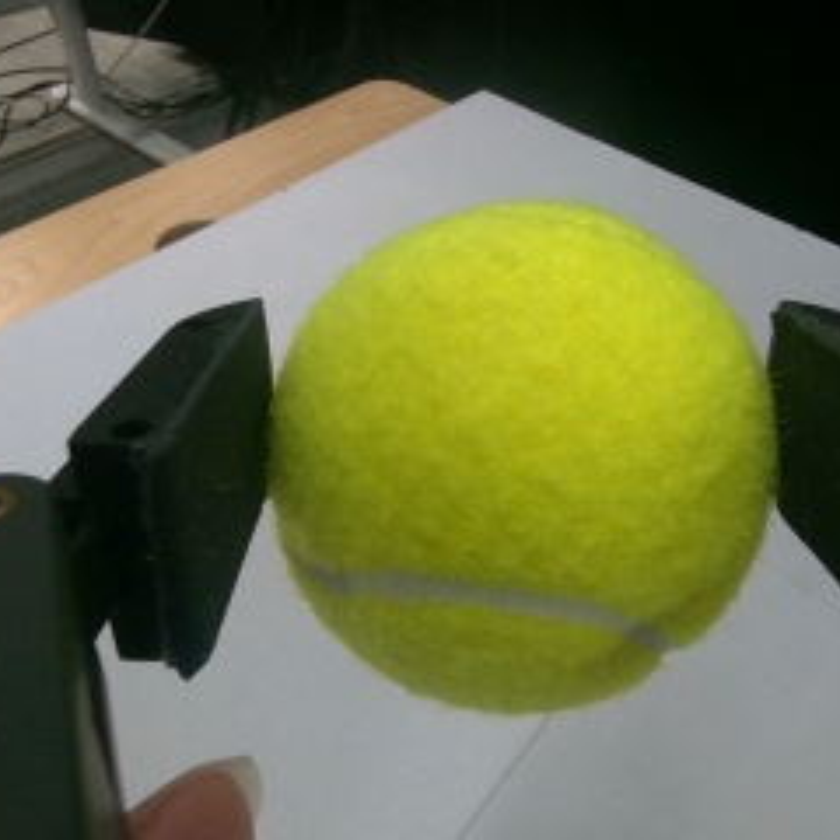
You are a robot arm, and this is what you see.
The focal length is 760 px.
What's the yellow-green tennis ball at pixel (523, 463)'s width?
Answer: Just about 55 millimeters.
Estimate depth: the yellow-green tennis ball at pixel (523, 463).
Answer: 68 millimeters.
